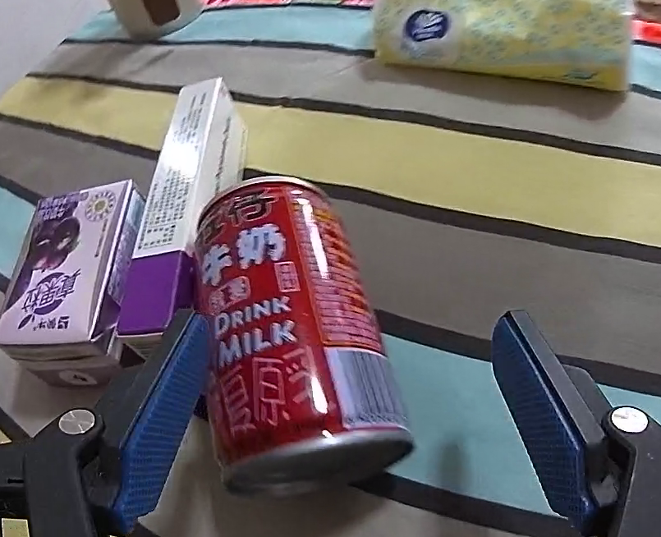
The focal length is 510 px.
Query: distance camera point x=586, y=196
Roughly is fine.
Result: 18 centimeters.
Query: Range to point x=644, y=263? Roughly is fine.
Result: 16 centimeters.
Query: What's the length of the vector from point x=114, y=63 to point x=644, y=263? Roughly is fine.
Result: 35 centimeters.
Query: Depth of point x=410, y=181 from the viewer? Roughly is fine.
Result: 20 centimeters.
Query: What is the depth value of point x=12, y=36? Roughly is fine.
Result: 94 centimeters.
